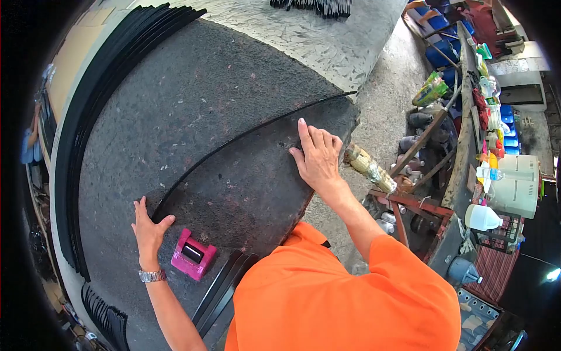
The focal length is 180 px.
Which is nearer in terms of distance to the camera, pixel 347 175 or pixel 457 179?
pixel 457 179

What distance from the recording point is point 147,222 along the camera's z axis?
290 mm

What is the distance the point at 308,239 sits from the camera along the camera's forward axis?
0.461 metres

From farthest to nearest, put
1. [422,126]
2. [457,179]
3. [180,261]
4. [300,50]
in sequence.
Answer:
[422,126]
[457,179]
[300,50]
[180,261]

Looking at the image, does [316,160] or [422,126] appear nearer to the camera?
[316,160]

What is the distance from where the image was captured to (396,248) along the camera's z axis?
27.5 centimetres

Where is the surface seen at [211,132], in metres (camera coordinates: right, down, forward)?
(-0.194, -0.109, 0.367)

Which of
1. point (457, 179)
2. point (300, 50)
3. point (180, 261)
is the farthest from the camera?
point (457, 179)

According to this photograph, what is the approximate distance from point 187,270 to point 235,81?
482mm

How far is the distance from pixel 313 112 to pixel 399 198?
101.6 centimetres

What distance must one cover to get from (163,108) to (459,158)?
132.5 centimetres

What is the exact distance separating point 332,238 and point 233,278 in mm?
1102

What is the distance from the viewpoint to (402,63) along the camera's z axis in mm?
1344

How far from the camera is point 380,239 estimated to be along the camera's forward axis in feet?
1.089

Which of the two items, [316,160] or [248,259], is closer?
[316,160]

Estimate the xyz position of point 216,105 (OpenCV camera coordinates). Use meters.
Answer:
(-0.187, -0.175, 0.361)

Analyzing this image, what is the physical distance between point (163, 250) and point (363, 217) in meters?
0.518

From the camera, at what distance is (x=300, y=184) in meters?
0.423

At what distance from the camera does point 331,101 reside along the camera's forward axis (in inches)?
16.34

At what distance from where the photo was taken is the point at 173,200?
362 mm

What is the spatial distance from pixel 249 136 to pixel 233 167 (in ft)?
0.260

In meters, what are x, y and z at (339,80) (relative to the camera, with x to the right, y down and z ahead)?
(0.130, -0.309, 0.481)

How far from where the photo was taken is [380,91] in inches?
52.47
